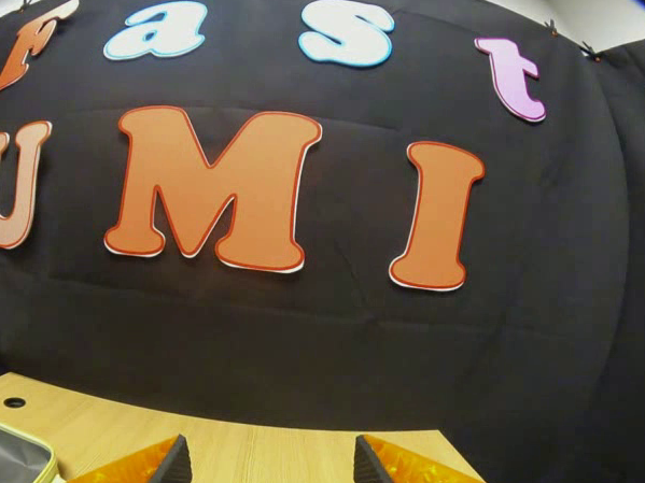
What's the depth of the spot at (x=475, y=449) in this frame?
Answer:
66.3 centimeters from the camera.
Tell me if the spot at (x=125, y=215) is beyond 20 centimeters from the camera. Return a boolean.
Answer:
True
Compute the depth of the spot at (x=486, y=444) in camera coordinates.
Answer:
I'd estimate 66.3 centimeters.
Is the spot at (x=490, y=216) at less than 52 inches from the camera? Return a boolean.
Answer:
True
